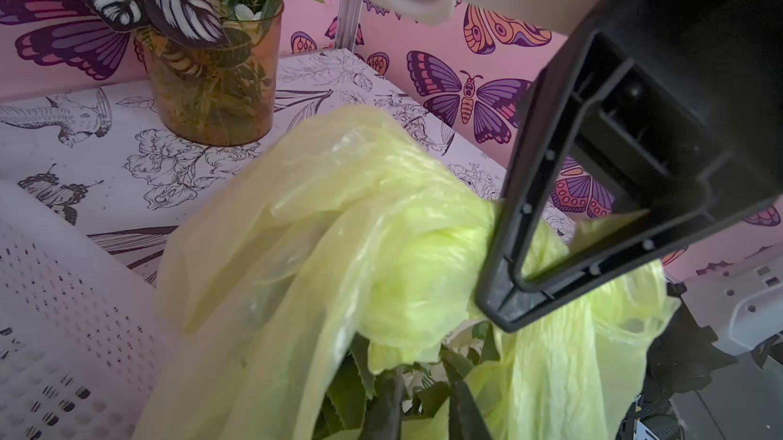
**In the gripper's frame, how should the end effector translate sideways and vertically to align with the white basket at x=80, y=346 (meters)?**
left 0.267 and down 0.106

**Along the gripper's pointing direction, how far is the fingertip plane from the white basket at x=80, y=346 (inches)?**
4.5

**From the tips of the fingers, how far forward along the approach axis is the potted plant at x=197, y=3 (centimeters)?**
22.3

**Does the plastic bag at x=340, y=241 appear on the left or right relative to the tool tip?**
left

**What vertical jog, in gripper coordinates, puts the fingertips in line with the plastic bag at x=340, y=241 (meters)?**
up 0.045

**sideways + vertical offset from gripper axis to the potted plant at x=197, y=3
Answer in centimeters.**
left 17.4 and up 11.5

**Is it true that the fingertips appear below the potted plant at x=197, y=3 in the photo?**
yes

